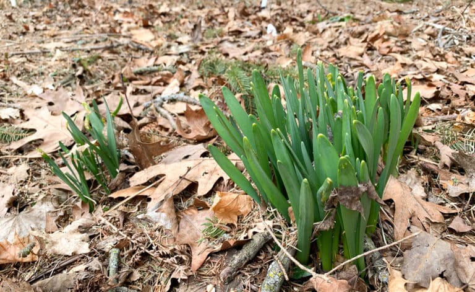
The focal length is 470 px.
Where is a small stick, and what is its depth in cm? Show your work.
Position in the image: (67, 49)
Edges: (8, 54), (125, 44)
Apparent span = √((125 - 8)² + (54 - 44)²) = 117 px
True span ≈ 30.6 cm
Depth = focal length × true span / apparent span = 470 × 30.6 / 117 = 122.9 cm
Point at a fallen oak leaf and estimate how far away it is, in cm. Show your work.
Position in the image: (180, 178)
Edges: (130, 185), (223, 172)
Apparent span = √((223 - 130)² + (185 - 172)²) = 94 px
True span ≈ 13.2 cm
Depth = focal length × true span / apparent span = 470 × 13.2 / 94 = 66.0 cm
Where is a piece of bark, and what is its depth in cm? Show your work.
Position in the image: (243, 256)
Edges: (221, 279), (267, 232)
Apparent span = √((267 - 221)² + (279 - 232)²) = 66 px
True span ≈ 7.6 cm
Depth = focal length × true span / apparent span = 470 × 7.6 / 66 = 54.1 cm
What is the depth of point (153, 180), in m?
0.698
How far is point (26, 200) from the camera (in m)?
0.710
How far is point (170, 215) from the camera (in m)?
0.620
